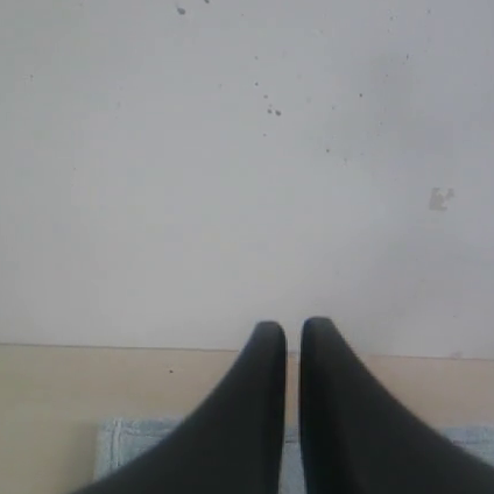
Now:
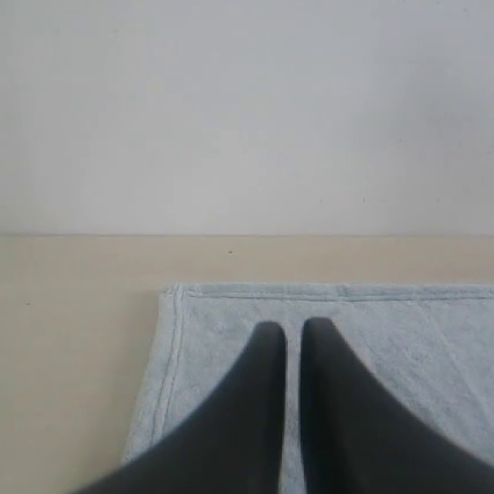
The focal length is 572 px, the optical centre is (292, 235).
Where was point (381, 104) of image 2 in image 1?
[321, 241]
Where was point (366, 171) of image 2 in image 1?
[304, 297]
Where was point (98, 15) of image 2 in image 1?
[57, 153]
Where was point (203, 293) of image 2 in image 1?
[140, 427]
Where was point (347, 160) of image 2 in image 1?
[287, 287]
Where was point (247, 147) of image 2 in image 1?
[194, 272]
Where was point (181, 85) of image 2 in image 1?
[133, 217]
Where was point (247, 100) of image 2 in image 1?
[196, 232]
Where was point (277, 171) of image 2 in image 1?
[221, 294]
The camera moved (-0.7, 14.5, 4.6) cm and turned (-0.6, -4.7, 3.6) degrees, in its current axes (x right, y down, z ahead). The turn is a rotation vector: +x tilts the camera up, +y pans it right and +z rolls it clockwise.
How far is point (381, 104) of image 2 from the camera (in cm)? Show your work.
Same point in image 1: (321, 241)
Lens distortion: small
With the camera's turn undone = (321, 241) rotated by (0.6, 4.7, -3.6) degrees = (368, 232)
Disparity in y = 232 - 104 = 128 px
Pixels from centre = 232 - 235 = -3 px
Depth = (focal length * move down - pixels from centre * move ahead) / disparity = (572 * 14.5 - (-3) * 4.6) / 128 = (8294 - (-13.8)) / 128 = 8307.8 / 128 = 64.9 cm
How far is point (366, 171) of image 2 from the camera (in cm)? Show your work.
Same point in image 1: (304, 297)
Lens distortion: small
With the camera's turn undone = (304, 297) rotated by (0.6, 4.7, -3.6) degrees = (355, 289)
Disparity in y = 289 - 171 = 118 px
Pixels from centre = 289 - 235 = 54 px
Depth = (focal length * move down - pixels from centre * move ahead) / disparity = (572 * 14.5 - 54 * 4.6) / 118 = (8294 - 248.4) / 118 = 8045.6 / 118 = 68.2 cm
